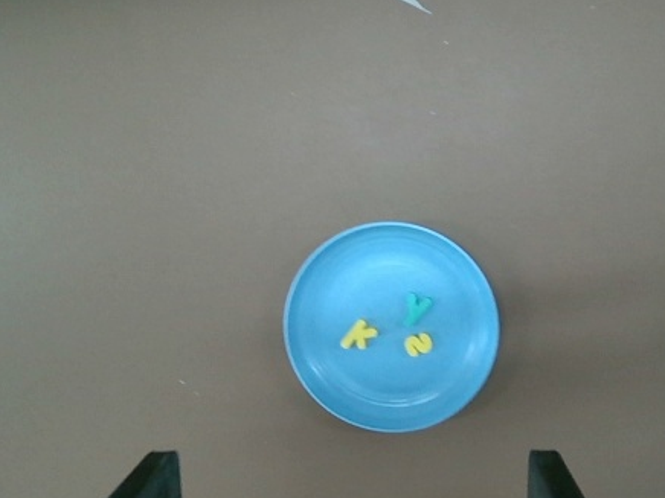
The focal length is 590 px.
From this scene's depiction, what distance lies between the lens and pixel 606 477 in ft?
1.79

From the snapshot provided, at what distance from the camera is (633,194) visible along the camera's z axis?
52.0cm

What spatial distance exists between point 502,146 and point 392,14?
0.16 m

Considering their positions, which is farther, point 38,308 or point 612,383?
point 38,308

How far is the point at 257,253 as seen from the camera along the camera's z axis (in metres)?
0.58

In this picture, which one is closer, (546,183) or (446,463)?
(546,183)

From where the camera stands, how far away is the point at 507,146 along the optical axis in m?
0.54

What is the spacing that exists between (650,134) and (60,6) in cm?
57.2

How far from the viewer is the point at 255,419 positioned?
597 millimetres

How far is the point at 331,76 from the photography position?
555 mm

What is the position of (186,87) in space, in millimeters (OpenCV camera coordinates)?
(-138, -155, 578)

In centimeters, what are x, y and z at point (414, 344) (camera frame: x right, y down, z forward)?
(7.8, 9.0, 55.3)

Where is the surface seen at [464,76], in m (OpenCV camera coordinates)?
(0.122, -0.160, 0.536)

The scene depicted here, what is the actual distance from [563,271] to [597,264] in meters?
0.03

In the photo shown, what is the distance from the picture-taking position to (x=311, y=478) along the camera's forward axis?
1.948 ft

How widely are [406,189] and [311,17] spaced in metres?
0.18

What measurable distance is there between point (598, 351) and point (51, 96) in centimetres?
58.2

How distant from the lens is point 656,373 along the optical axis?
530 mm

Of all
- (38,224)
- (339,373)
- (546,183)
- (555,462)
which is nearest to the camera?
(555,462)

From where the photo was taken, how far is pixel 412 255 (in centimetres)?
55.0

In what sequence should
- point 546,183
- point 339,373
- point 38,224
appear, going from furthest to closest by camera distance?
point 38,224, point 339,373, point 546,183

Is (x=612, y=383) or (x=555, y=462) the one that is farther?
(x=612, y=383)

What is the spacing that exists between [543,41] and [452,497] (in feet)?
1.46
